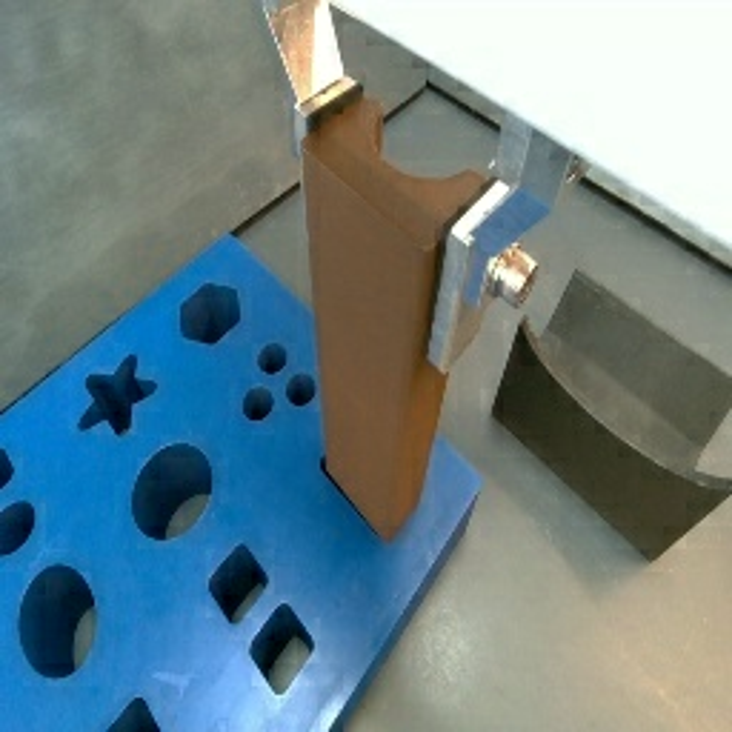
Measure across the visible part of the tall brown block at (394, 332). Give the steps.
True span ≈ 13.4 cm
Edge pixels: (394, 170), (394, 530)
Apparent span = 530 - 170 = 360 px
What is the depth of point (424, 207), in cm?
11.5
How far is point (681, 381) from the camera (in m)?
0.301
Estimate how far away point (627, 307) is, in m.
0.319
